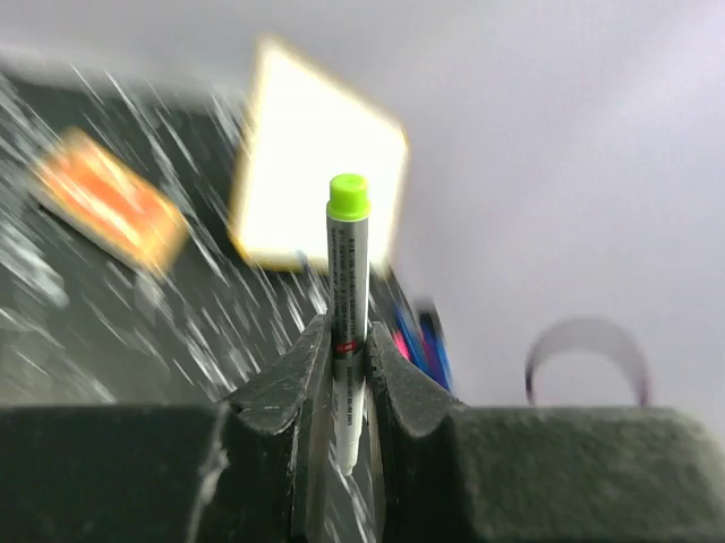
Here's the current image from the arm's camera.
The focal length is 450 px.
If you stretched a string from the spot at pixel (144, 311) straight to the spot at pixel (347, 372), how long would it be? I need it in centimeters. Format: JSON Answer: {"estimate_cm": 28.3}
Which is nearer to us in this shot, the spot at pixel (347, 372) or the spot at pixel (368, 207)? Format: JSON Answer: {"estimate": "spot at pixel (368, 207)"}
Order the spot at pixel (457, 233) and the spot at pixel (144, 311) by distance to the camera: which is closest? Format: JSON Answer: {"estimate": "spot at pixel (144, 311)"}
